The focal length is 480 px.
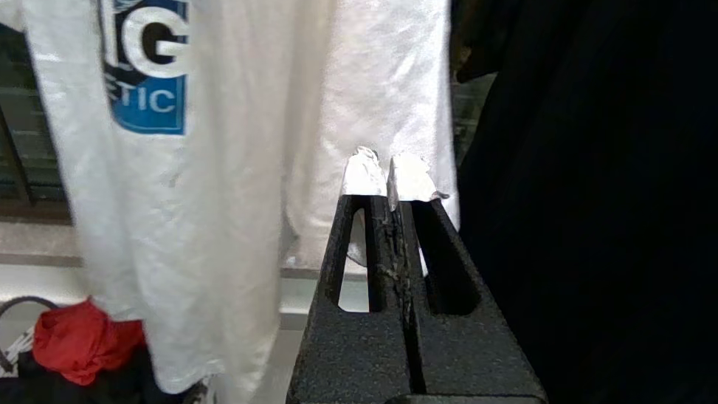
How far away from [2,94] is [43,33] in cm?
77.9

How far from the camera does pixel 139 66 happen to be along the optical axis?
30.1 centimetres

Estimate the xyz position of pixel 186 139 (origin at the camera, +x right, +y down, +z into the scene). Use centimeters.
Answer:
(-12.3, -4.5, 33.5)

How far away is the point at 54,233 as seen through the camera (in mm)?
1099

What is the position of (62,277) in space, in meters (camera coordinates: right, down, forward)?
(-0.754, 0.191, 1.194)

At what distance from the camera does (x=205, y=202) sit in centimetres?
36.7

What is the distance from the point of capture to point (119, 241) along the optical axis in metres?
0.505

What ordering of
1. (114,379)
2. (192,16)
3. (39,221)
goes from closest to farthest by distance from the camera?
(192,16), (114,379), (39,221)

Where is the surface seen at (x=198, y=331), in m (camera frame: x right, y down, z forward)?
(-0.157, 0.127, 0.468)

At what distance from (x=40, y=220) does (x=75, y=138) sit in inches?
33.35

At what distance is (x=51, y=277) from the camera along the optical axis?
1194 mm

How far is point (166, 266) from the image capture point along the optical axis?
406mm

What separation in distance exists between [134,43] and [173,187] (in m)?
0.110

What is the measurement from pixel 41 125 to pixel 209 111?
3.040 feet

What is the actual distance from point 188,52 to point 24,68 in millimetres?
871

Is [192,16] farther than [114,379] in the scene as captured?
No

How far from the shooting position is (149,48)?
0.294 metres

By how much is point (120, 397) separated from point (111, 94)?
2.099 ft

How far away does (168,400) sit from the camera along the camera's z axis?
769 millimetres

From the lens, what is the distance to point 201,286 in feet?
1.390

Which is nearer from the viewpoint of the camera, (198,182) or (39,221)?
(198,182)

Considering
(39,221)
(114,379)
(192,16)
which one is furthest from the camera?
(39,221)
